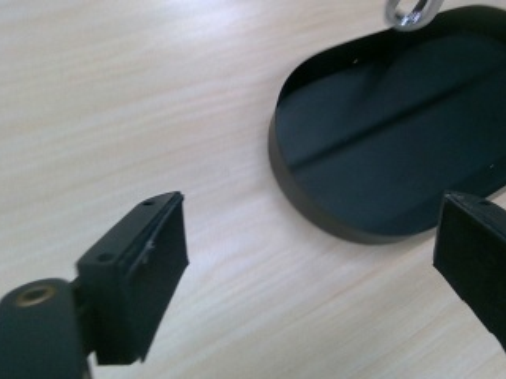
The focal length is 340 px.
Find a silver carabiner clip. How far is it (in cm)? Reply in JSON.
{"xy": [405, 21], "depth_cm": 25.3}
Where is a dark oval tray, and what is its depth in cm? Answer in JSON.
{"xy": [422, 112], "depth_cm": 29.3}
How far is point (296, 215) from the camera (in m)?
0.24
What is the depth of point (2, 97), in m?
0.23
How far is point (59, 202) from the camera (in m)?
0.21
